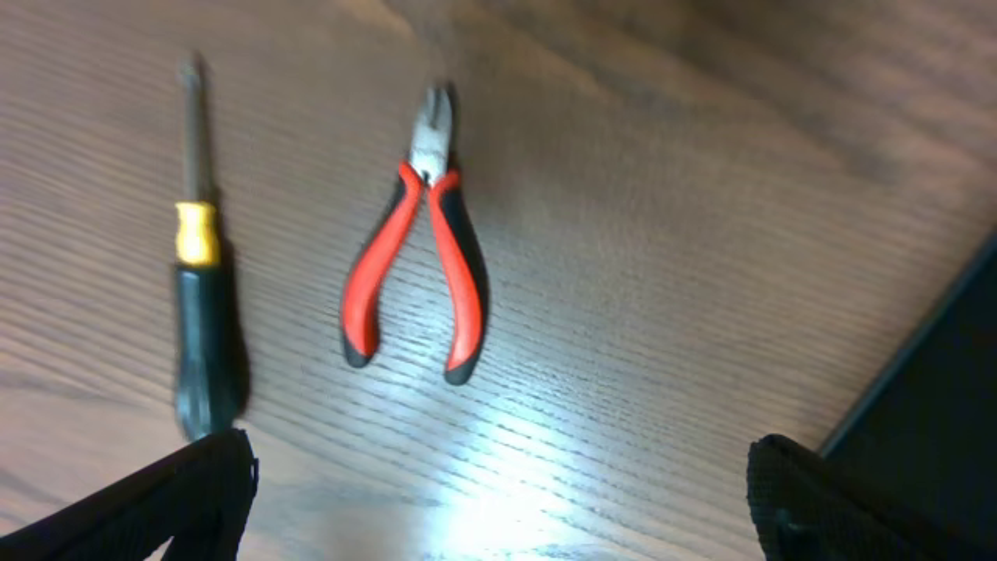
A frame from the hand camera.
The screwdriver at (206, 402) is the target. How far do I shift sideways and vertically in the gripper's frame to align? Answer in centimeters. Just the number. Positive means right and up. (-11.6, -5.8)
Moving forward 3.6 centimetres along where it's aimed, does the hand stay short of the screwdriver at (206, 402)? Yes
